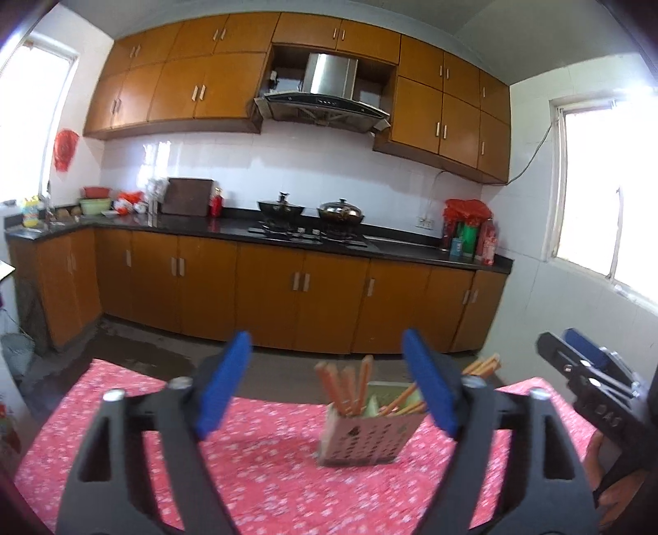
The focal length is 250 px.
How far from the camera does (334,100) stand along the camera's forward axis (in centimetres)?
129.1

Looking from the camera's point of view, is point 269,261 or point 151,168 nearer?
point 269,261

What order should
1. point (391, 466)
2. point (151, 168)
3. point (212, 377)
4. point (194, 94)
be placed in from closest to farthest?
point (212, 377) < point (391, 466) < point (194, 94) < point (151, 168)

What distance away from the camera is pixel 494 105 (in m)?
1.443

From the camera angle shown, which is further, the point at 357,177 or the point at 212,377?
the point at 357,177

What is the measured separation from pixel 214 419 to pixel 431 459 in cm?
43.5

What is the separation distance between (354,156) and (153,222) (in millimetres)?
1556

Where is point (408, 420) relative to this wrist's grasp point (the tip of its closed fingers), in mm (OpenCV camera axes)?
(109, 167, 150)

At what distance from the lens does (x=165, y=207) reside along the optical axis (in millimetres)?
1682

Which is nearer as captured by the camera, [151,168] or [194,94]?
[194,94]

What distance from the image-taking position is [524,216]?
1.475 m

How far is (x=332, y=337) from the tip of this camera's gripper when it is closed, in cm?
151.3

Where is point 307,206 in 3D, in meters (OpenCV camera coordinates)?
(-0.151, -0.478, 1.900)

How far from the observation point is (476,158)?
5.125 ft

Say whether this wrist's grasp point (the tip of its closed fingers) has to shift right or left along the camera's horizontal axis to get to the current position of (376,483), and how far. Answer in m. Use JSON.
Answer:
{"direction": "right", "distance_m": 0.075}

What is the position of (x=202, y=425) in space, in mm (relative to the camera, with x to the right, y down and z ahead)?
(-44, 55, 68)

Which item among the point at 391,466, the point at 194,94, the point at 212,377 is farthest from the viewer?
the point at 194,94

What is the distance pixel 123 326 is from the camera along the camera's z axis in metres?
1.413

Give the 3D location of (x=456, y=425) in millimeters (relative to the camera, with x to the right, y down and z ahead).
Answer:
(46, 56, 68)

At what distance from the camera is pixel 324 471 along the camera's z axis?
296 millimetres

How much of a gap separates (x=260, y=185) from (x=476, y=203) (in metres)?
1.812

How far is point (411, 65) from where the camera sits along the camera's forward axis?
132.2 centimetres

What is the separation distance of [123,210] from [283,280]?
1.495 m

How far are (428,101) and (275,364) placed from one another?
2.090 meters

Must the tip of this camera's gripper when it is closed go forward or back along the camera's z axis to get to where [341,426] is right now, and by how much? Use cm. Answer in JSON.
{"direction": "forward", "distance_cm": 14.0}

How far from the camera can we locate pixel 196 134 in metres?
1.646

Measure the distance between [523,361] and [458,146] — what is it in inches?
64.74
